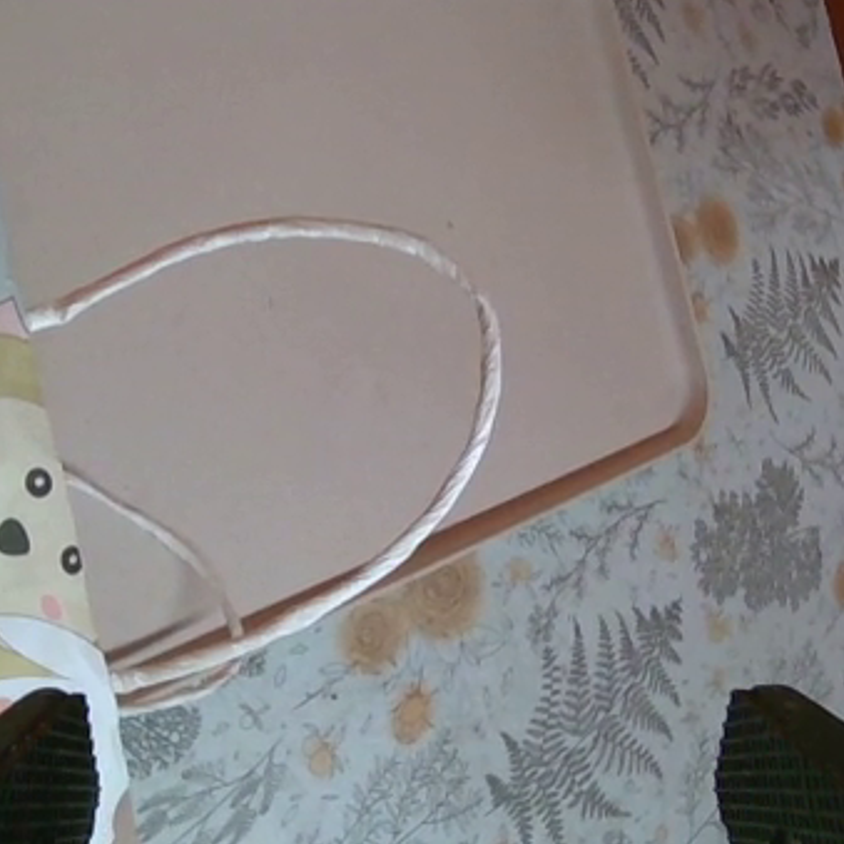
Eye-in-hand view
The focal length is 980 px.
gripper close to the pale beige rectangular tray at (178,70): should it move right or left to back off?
Right.
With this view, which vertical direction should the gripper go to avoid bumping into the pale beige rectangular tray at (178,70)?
Down.
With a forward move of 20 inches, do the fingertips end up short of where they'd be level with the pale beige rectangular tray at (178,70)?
No.
